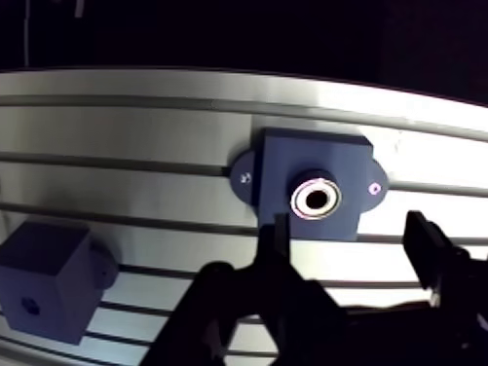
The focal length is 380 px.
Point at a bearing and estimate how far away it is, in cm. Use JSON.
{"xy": [316, 199], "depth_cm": 26.2}
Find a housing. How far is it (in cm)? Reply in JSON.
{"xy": [296, 156], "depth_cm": 25.1}
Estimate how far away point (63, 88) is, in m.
0.244
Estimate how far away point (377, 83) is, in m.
0.268
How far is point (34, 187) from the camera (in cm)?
27.5
